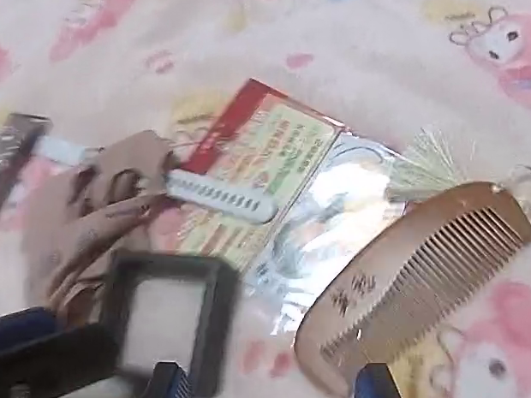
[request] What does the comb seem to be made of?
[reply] Wood
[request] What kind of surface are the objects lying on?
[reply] Pale pink patterned fabric
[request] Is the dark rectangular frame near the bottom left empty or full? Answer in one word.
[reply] Empty
[request] open gripper how much for the amber toothed comb @ (413, 288)? [inches]
[reply] 1.9
[request] Looking at this photo, what's the depth of the amber toothed comb @ (413, 288)? [inches]
[reply] 8.6
